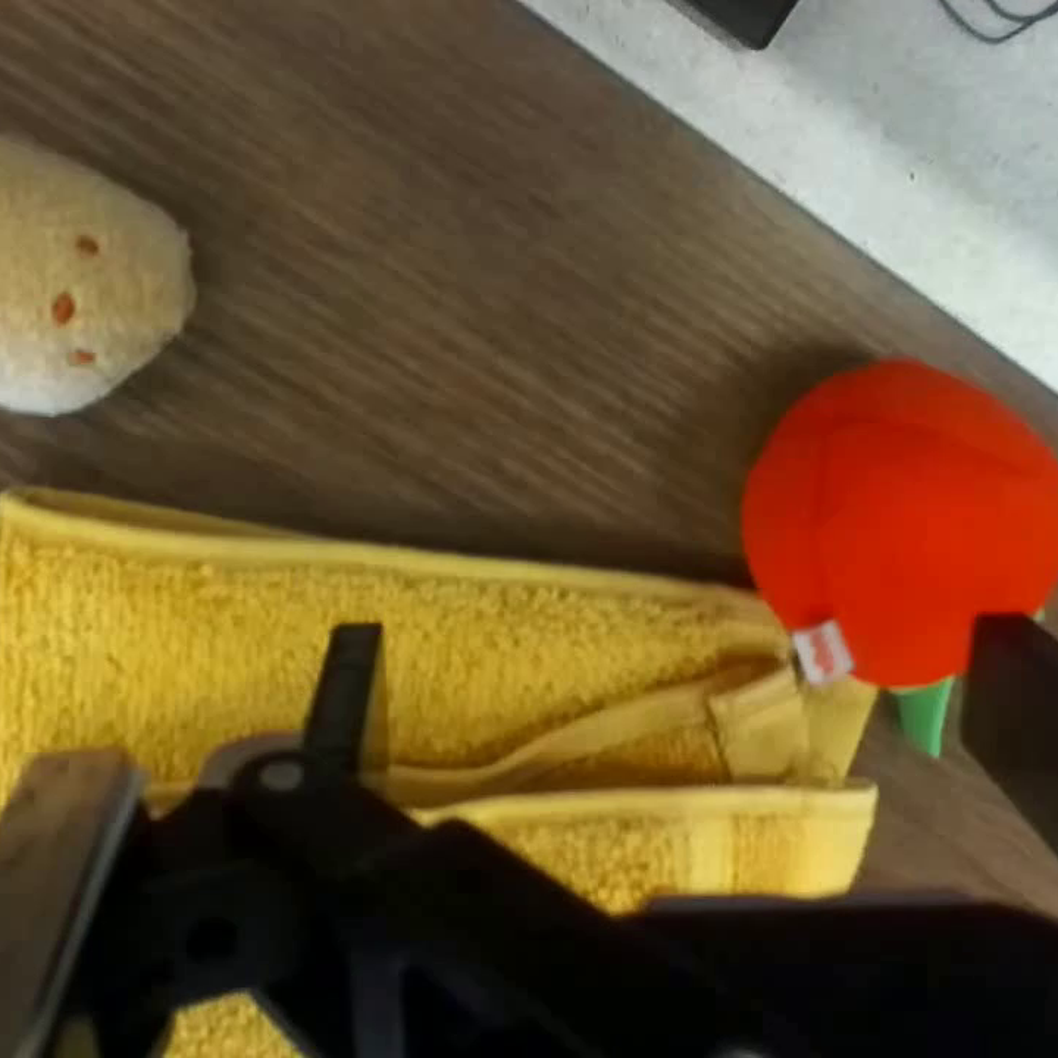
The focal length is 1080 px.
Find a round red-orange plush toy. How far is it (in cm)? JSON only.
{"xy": [911, 515], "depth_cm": 17.8}
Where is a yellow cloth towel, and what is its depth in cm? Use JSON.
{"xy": [529, 641], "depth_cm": 20.6}
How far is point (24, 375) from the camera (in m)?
0.170
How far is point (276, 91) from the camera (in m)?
0.177
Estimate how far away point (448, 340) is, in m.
0.192
